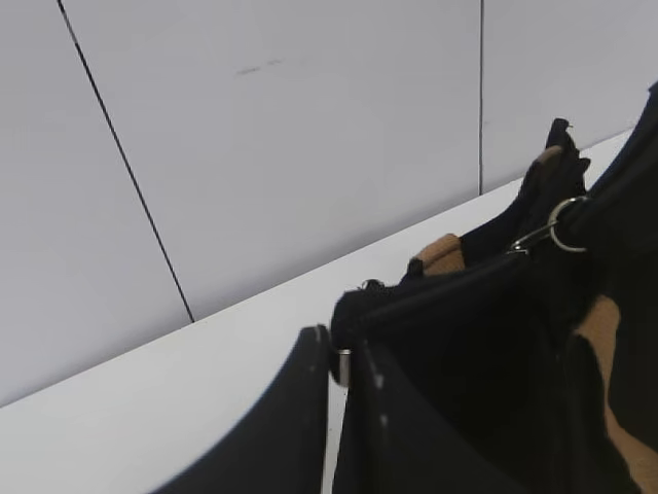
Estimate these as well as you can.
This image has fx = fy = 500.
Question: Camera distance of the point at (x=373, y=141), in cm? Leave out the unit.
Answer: 53.5

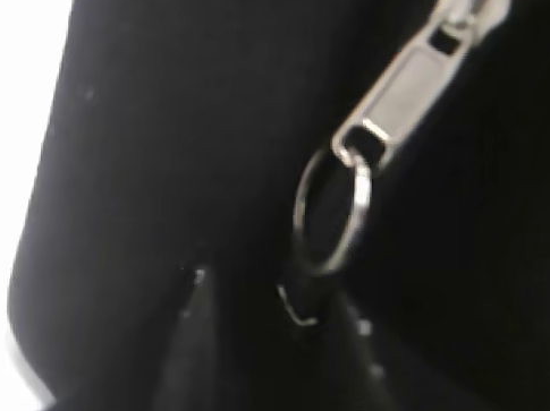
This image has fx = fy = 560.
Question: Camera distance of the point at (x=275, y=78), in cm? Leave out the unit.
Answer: 9.9

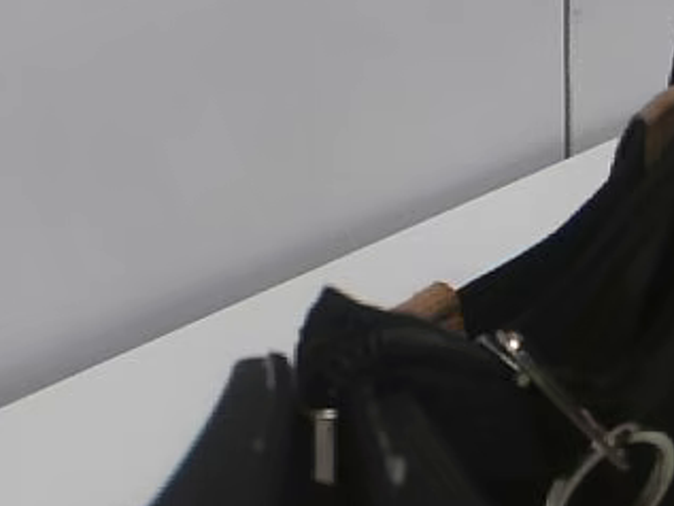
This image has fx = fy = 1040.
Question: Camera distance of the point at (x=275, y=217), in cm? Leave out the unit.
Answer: 57.3

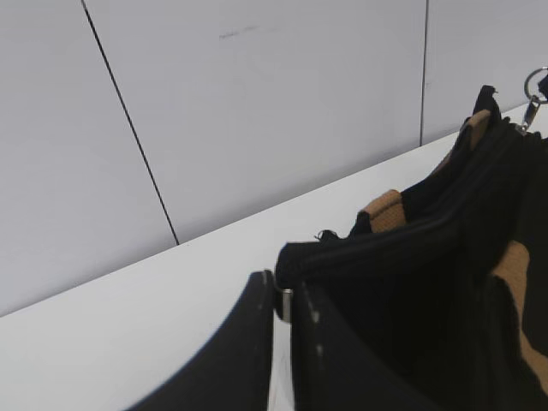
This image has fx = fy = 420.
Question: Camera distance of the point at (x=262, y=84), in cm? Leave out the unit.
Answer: 48.2

